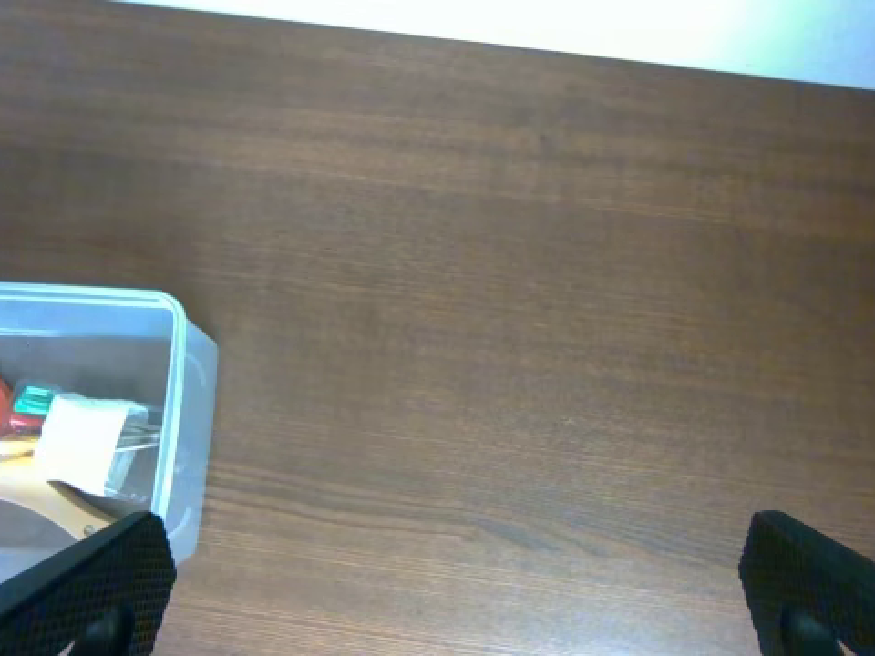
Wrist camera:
the beige handle @ (10, 481) left or right of hand: left
fingertips to the beige handle @ (10, 481) along approach axis: 25.5 cm
